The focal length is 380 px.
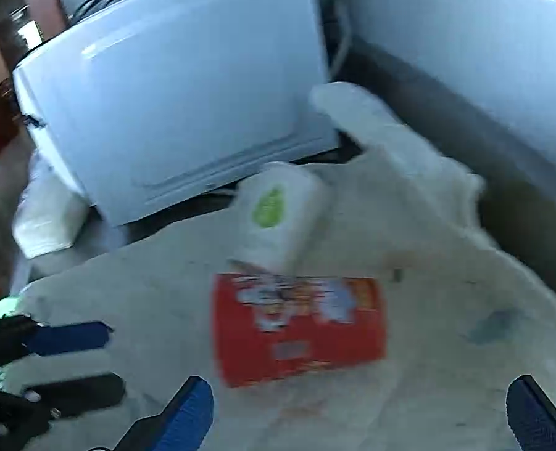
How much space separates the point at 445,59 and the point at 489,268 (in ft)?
0.647

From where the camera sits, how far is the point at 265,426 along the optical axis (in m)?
0.241

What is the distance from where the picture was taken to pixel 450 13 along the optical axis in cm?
25.3

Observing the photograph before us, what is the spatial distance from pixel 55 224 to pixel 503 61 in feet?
1.716

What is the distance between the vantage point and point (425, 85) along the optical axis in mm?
319

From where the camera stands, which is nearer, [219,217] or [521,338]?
[521,338]

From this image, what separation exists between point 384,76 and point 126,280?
0.344 metres

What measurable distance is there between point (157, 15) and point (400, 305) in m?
0.336

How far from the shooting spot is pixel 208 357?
296 mm

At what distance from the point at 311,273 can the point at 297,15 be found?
0.805 feet

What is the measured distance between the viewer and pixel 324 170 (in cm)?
39.7

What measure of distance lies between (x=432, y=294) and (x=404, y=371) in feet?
0.233

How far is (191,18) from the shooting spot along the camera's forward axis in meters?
0.310

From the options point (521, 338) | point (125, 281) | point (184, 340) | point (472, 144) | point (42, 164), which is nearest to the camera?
point (521, 338)

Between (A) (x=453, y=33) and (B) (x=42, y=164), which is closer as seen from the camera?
(A) (x=453, y=33)

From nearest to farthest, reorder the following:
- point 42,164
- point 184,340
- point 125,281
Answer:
point 184,340, point 125,281, point 42,164

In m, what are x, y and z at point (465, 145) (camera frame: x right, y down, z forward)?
(0.137, -0.064, 0.255)

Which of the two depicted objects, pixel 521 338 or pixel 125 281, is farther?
pixel 125 281

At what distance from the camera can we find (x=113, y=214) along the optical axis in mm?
428

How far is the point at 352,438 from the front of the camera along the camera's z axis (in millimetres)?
219

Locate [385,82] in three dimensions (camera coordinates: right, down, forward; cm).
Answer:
(10.3, -14.9, 35.8)

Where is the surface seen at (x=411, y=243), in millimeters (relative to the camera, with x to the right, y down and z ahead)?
(118, 15, 320)

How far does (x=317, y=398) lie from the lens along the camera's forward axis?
0.811 feet
